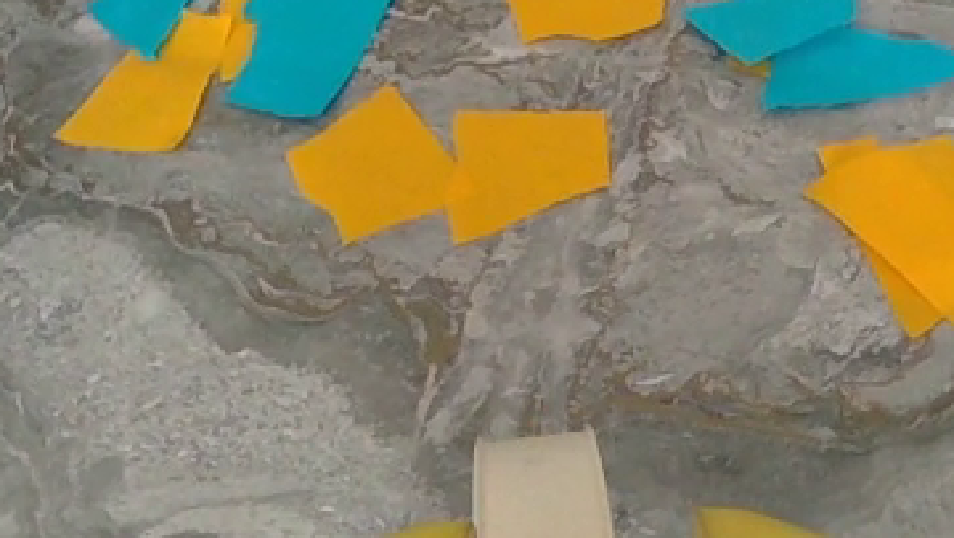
What's the minimum gripper opening that fits around the paper scraps? Answer in inches.
=> 2.0 inches
For this photo, is the cream handle or the paper scraps closer to the camera?
=> The cream handle
For the log: distance between the paper scraps located at [518, 160] and the cream handle located at [549, 523]? Answer in inches.
=> 9.2 inches
